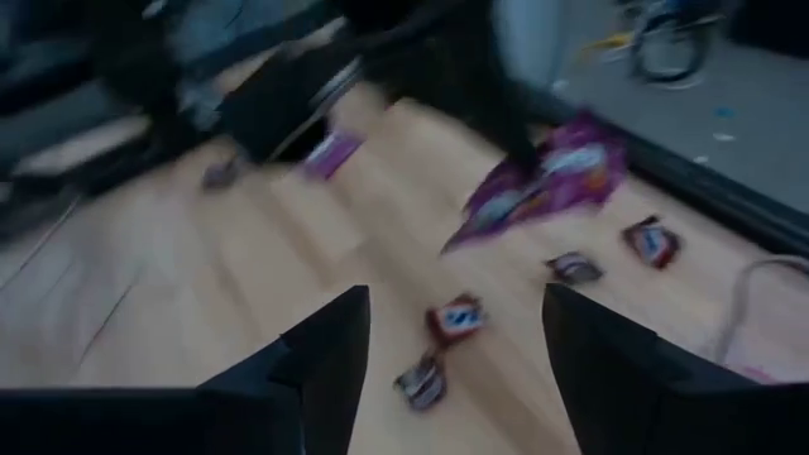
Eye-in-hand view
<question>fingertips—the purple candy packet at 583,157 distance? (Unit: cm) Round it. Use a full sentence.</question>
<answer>The distance separating the purple candy packet at 583,157 from the fingertips is 10 centimeters.</answer>
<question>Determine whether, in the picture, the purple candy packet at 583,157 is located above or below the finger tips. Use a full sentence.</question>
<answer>The purple candy packet at 583,157 appears above the finger tips in the picture.</answer>
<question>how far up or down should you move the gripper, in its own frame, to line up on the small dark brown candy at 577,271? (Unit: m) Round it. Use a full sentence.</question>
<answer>The gripper's vertical error to the small dark brown candy at 577,271, expressed in its own frame, is 0.10 meters down.</answer>
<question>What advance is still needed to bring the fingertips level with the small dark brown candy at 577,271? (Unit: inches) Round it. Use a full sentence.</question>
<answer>Ignoring sideways offset, the small dark brown candy at 577,271 is ahead of the fingertips along the tool axis by 8 inches.</answer>
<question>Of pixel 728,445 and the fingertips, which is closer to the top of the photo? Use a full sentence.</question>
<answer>The fingertips are closer to the top edge than pixel 728,445.</answer>
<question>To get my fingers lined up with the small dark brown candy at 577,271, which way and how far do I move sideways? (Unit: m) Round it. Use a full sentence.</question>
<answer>The side-to-side move that centers the gripper on the small dark brown candy at 577,271 is 0.13 meters right.</answer>
